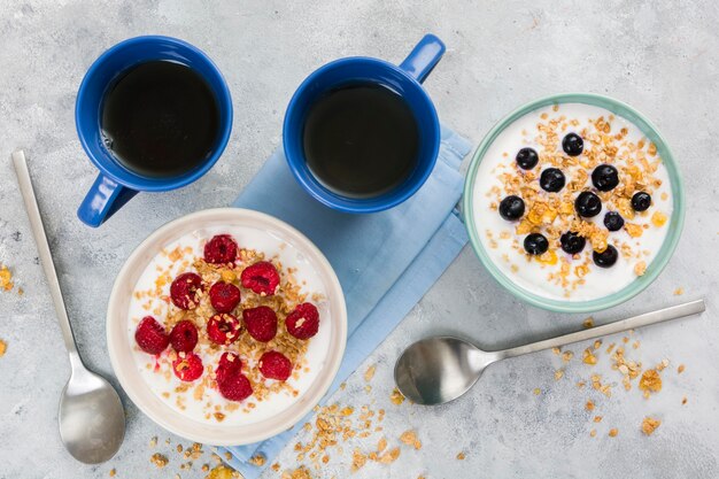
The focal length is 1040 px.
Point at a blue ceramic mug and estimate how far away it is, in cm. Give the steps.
Location: (91, 118)
Edges: (89, 224), (178, 40)
Apparent size = √((178 - 89)² + (224 - 40)²) = 204 px
Physical size ≈ 11.5 cm
Distance = focal length × physical size / apparent size = 1040 × 11.5 / 204 = 58.6 cm
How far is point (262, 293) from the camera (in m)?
0.600
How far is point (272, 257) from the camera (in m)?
0.612
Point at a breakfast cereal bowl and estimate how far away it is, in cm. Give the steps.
Location: (226, 325)
Edges: (109, 348), (343, 304)
Apparent size = √((343 - 109)² + (348 - 304)²) = 238 px
Physical size ≈ 13.9 cm
Distance = focal length × physical size / apparent size = 1040 × 13.9 / 238 = 60.7 cm
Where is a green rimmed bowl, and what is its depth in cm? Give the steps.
Location: (671, 226)
Edges: (478, 254), (673, 157)
Apparent size = √((673 - 478)² + (254 - 157)²) = 218 px
Physical size ≈ 12.7 cm
Distance = focal length × physical size / apparent size = 1040 × 12.7 / 218 = 60.6 cm
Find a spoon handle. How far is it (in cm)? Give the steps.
Location: (45, 252)
Edges: (15, 153), (75, 364)
Apparent size = √((75 - 15)² + (364 - 153)²) = 219 px
Physical size ≈ 13.8 cm
Distance = focal length × physical size / apparent size = 1040 × 13.8 / 219 = 65.5 cm
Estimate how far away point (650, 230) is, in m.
0.614
